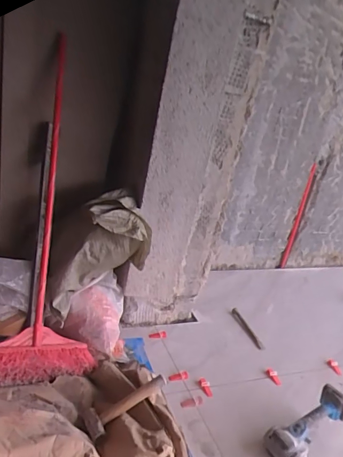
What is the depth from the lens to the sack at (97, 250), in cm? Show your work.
Opposite edges: (44, 310), (152, 233)
Actual size across the view ≈ 44.1 cm
Size in pixels = √((152 − 44)² + (310 − 233)²) = 133 px
Focal length ≈ 380 px
Depth = focal length × actual size / size in pixels = 380 × 44.1 / 133 = 126.0 cm
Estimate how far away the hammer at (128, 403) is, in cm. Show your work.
Opposite edges: (87, 431), (160, 374)
Actual size across the view ≈ 25.7 cm
Size in pixels = √((160 − 87)² + (431 − 374)²) = 93 px
Depth = focal length × actual size / size in pixels = 380 × 25.7 / 93 = 105.0 cm
